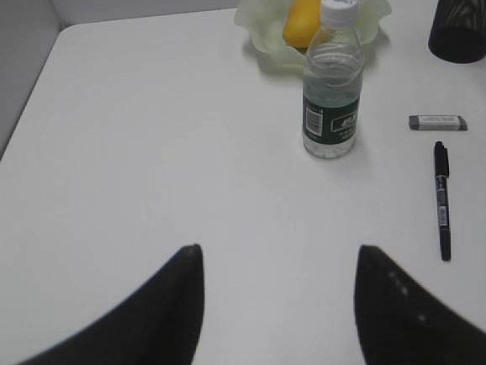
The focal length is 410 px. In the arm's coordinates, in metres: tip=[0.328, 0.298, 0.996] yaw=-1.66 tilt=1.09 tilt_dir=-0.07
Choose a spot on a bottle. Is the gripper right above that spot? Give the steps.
Bottle: at (335, 59)
Going straight down, the gripper lands: below the picture
Error right in the picture: about 0.050 m
Error up in the picture: about 0.260 m
Picture right, in the arm's axes = (cos(yaw), sin(yaw)) = (cos(-1.66), sin(-1.66)) = (-0.089, -0.996)
Picture up, in the arm's axes = (-sin(yaw), cos(yaw)) = (0.996, -0.089)
Move = error right * picture right + error up * picture up = 0.050 * (-0.089, -0.996) + 0.260 * (0.996, -0.089) = (0.255, -0.073) m
Target = tip + move = (0.328, 0.298) + (0.255, -0.073) = (0.583, 0.225) m
Length of the move = sqrt(0.255^2 + (-0.073)^2) = 0.265 m
Lined up (within 0.02 m)? 0.265 >= 0.02, so no
